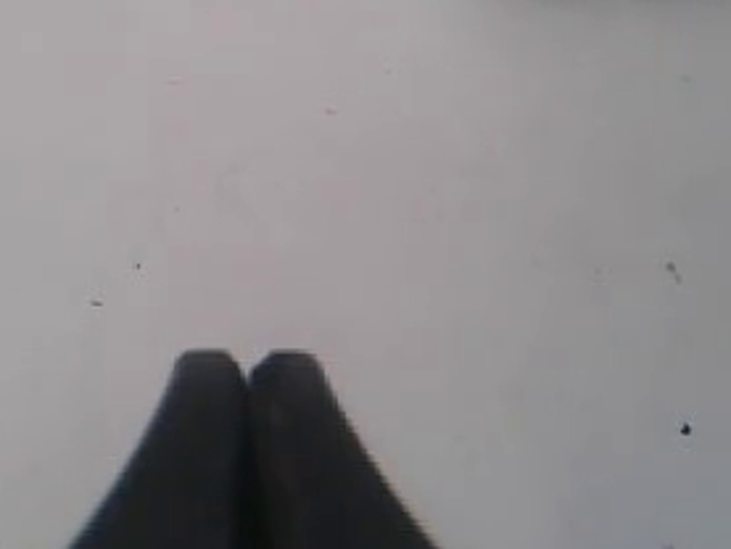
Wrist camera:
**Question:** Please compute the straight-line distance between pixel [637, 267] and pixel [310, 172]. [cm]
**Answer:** roughly 9.8 cm

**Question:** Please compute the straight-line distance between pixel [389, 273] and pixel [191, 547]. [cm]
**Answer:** roughly 27.3 cm

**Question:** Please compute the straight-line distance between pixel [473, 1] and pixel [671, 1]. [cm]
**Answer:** roughly 6.4 cm

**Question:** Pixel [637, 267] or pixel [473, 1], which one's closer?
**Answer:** pixel [637, 267]

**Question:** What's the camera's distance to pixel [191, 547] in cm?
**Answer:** roughly 8.5 cm

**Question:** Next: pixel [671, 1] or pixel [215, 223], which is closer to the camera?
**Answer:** pixel [215, 223]

